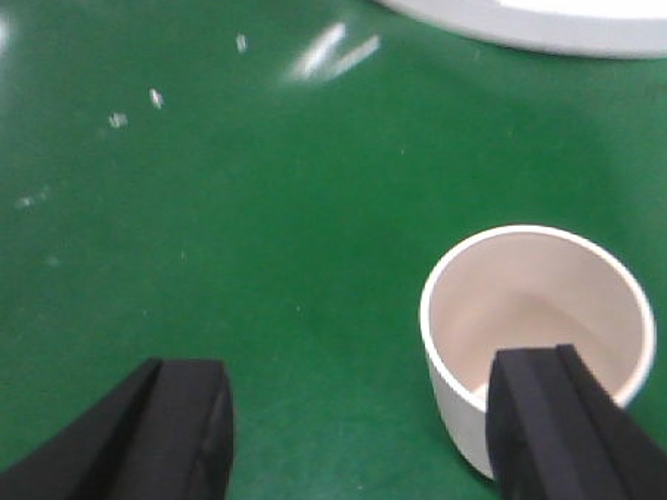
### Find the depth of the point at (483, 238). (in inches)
10.7 in.

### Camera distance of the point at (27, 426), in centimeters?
36.3 cm.

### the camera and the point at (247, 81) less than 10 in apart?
Nope.

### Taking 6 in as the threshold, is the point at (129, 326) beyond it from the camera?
Yep.

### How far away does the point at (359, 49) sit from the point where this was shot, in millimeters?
502 mm.

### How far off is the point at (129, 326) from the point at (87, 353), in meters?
0.024 m.

